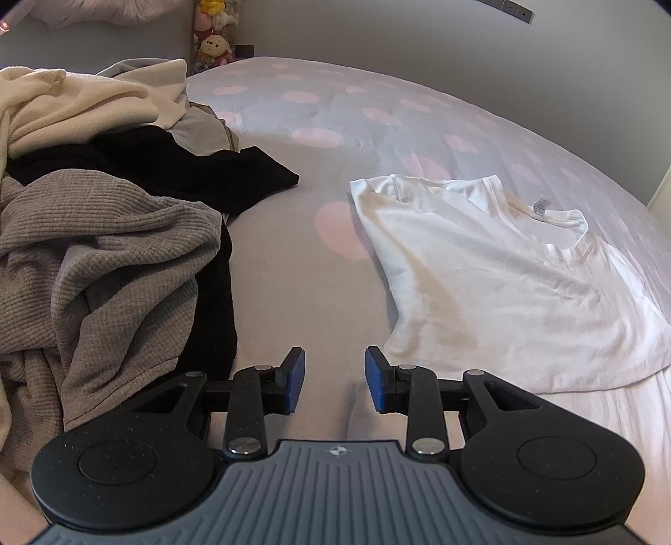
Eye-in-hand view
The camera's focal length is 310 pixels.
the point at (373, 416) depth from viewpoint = 6.8 in.
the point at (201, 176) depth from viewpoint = 9.7 in.
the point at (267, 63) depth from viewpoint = 29.7 in.
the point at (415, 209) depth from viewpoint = 12.1 in.
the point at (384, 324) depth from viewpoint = 8.6 in.
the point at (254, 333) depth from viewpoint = 7.8 in.
